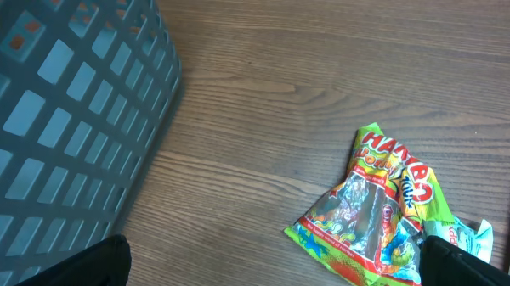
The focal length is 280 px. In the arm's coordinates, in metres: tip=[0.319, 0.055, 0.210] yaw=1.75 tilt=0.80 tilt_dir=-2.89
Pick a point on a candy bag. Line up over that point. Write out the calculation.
Candy bag: pixel (358, 230)
Spot straight below the gripper: (286, 250)
Offset right in the picture: about 0.071 m
Offset up in the picture: about 0.019 m
Picture right, in the arm's axes = (cos(yaw), sin(yaw)) = (cos(1.75), sin(1.75)) = (-0.178, 0.984)
Picture up, in the arm's axes = (-sin(yaw), cos(yaw)) = (-0.984, -0.178)
Move = offset right * picture right + offset up * picture up = 0.071 * (-0.178, 0.984) + 0.019 * (-0.984, -0.178) = (-0.031, 0.066) m
Goal = tip + move = (0.319, 0.055) + (-0.031, 0.066) = (0.288, 0.121) m
Distance to move = sqrt((-0.031)^2 + 0.066^2) = 0.073 m
Already lined up (within 0.02 m)? 0.073 >= 0.02, so no
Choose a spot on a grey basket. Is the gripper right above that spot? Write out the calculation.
Grey basket: pixel (89, 67)
Spot straight below the gripper: (286, 250)
Offset right in the picture: about -0.135 m
Offset up in the picture: about 0.123 m
Picture right, in the arm's axes = (cos(yaw), sin(yaw)) = (cos(1.75), sin(1.75)) = (-0.178, 0.984)
Picture up, in the arm's axes = (-sin(yaw), cos(yaw)) = (-0.984, -0.178)
Move = offset right * picture right + offset up * picture up = -0.135 * (-0.178, 0.984) + 0.123 * (-0.984, -0.178) = (-0.097, -0.155) m
Goal = tip + move = (0.319, 0.055) + (-0.097, -0.155) = (0.222, -0.100) m
Distance to move = sqrt((-0.097)^2 + (-0.155)^2) = 0.183 m
Lined up (within 0.02 m)? 0.183 >= 0.02, so no
